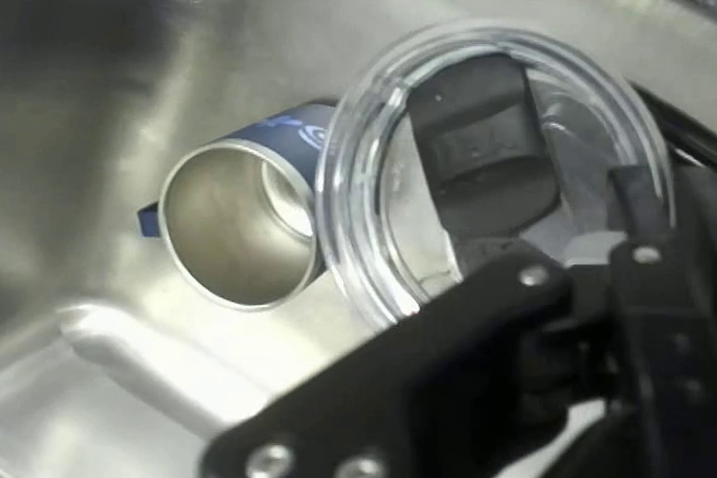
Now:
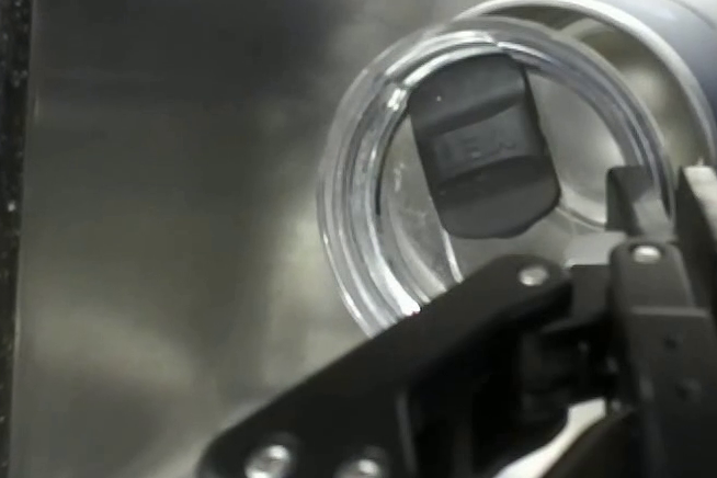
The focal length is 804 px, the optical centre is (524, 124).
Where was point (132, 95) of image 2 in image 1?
[20, 119]
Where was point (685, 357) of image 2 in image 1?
on the gripper
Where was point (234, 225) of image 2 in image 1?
[80, 183]
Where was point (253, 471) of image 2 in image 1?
on the gripper
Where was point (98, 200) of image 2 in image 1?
out of view
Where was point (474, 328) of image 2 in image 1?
on the gripper
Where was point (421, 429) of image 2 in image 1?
on the gripper
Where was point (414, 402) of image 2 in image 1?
on the gripper
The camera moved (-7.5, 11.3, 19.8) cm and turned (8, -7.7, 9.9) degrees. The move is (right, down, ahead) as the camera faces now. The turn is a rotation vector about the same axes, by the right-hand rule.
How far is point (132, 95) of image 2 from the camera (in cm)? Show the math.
In image 1: (20, 119)
Lens distortion: small
Corrected for the turn = (20, 119) rotated by (-8, 7.7, -9.9) degrees = (168, 301)
Shift in y = 301 − 95 = 206 px
Pixels from centre = 301 − 124 = 177 px
Depth = (focal length × move down − pixels from centre × move ahead) ÷ shift = (804 × 11.3 − 177 × 19.8) ÷ 206 = (9085.2 − 3504.6) ÷ 206 = 5580.6 ÷ 206 = 27.1 cm
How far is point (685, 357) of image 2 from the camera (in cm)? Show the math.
In image 1: it moves with the camera, so can't triangulate
Estimated depth ≈ 9.4 cm
